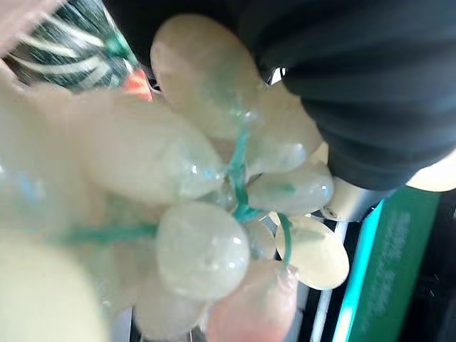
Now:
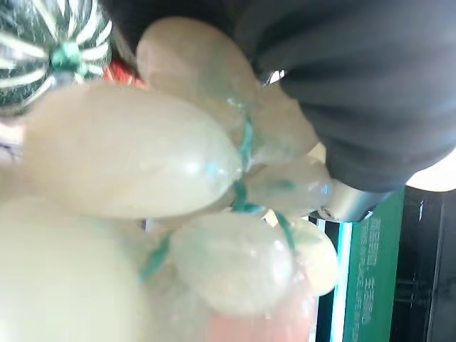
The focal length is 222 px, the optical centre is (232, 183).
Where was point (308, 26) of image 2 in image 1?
on the gripper
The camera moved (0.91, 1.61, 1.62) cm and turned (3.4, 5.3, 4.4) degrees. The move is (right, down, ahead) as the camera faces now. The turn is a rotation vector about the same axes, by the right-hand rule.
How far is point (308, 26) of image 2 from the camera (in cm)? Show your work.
In image 1: it moves with the camera, so can't triangulate
Depth by eye ≈ 3.8 cm
